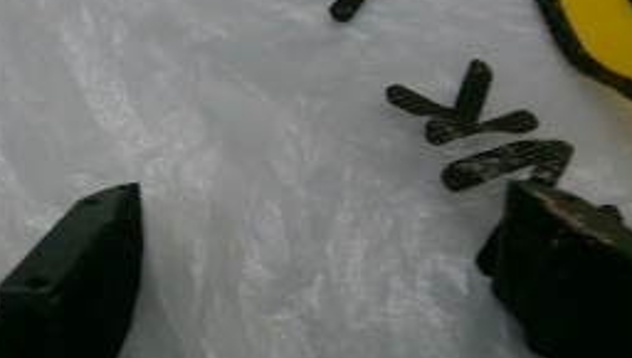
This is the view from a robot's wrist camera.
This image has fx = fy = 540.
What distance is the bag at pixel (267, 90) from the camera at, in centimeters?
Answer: Approx. 13.6 centimeters.
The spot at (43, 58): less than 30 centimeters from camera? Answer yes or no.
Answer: Yes.
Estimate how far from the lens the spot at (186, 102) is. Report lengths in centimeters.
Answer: Approx. 12.0 centimeters.
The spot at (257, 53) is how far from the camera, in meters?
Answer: Approx. 0.140 meters.
